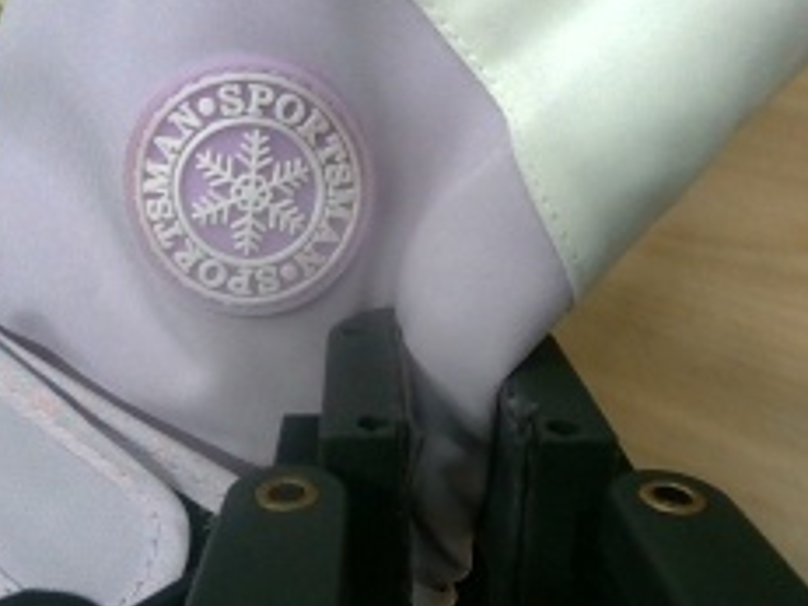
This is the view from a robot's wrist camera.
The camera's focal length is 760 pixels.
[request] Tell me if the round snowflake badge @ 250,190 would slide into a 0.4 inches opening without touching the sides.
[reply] Nope
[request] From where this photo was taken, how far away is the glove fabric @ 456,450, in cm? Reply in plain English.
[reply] The distance between the lens and the glove fabric @ 456,450 is 9.4 centimeters.
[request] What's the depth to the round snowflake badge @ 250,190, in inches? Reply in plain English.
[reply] The round snowflake badge @ 250,190 lies at roughly 3.5 inches from the camera.
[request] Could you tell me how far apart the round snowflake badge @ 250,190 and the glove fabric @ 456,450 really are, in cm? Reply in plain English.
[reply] A straight line from the round snowflake badge @ 250,190 to the glove fabric @ 456,450 would be 4.0 centimeters long.
